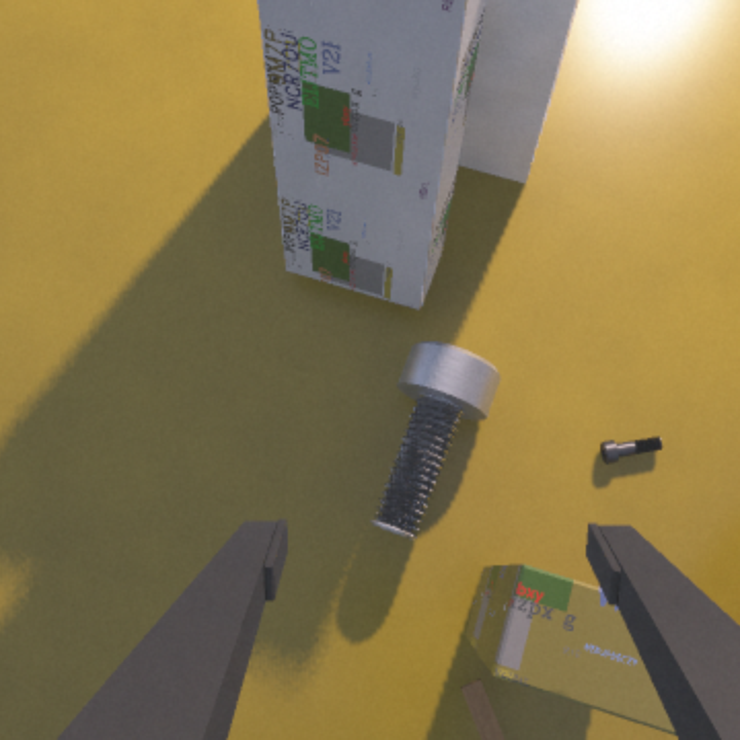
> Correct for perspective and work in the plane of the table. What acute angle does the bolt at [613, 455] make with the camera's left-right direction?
About 10°.
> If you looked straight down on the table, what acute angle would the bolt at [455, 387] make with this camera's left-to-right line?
About 69°.
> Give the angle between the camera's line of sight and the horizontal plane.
About 75°.
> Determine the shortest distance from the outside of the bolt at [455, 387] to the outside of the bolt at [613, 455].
About 48 mm.
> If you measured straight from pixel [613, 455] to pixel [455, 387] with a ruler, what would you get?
About 74 mm.
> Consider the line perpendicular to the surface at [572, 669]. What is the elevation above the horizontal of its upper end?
About 90°.
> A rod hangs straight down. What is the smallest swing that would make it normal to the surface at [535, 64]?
About 90°.
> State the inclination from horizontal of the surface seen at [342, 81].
About 74°.
